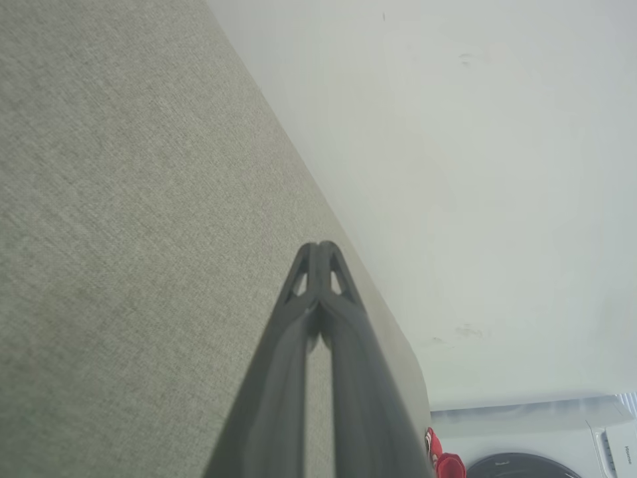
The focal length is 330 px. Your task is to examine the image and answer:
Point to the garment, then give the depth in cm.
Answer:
[446, 461], 52.7 cm

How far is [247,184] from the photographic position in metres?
0.284

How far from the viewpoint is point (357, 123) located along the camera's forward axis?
1.882 ft

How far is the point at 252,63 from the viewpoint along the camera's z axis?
53.3cm

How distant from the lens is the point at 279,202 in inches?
12.78

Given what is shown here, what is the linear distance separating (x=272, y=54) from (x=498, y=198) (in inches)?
19.67

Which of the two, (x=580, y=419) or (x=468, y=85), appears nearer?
(x=468, y=85)

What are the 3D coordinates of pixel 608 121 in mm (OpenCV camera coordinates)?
(494, -199, 511)

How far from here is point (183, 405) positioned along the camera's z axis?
0.180m

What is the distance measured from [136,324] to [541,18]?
2.009 ft

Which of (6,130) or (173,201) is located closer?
(6,130)

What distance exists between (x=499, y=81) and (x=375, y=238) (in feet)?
1.258

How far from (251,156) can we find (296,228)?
3.36 inches

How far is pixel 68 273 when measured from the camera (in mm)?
146

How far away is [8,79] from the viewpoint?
0.465ft

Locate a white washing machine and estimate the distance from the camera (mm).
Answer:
(541,439), 1027 mm

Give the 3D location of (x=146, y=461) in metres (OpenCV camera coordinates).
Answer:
(-0.081, 0.106, 0.158)

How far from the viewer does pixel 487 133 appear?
1.814ft

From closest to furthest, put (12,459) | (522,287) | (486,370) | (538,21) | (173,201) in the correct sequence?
(12,459), (173,201), (538,21), (522,287), (486,370)
